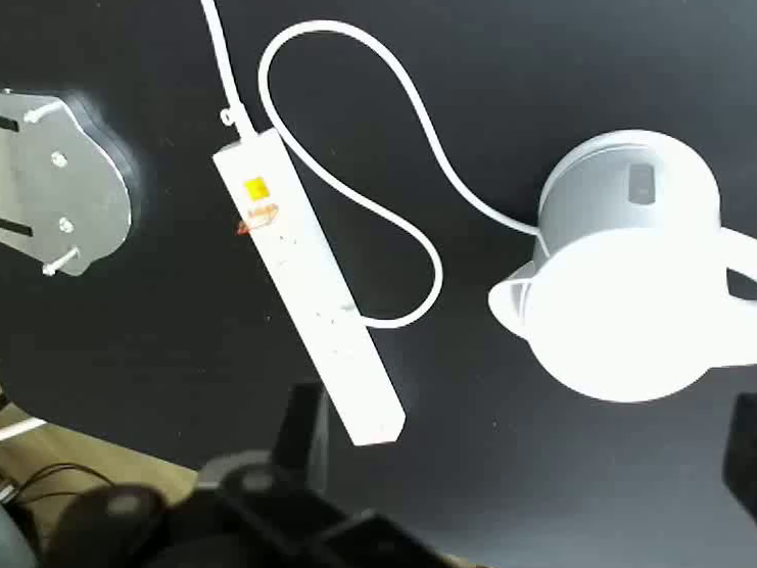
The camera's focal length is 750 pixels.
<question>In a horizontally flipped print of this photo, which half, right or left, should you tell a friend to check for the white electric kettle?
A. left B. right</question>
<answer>A</answer>
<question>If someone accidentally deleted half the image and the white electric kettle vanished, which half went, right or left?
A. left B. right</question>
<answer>B</answer>
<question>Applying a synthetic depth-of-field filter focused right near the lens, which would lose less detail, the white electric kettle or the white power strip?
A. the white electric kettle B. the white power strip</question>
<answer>A</answer>
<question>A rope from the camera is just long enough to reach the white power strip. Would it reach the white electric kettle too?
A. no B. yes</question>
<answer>B</answer>
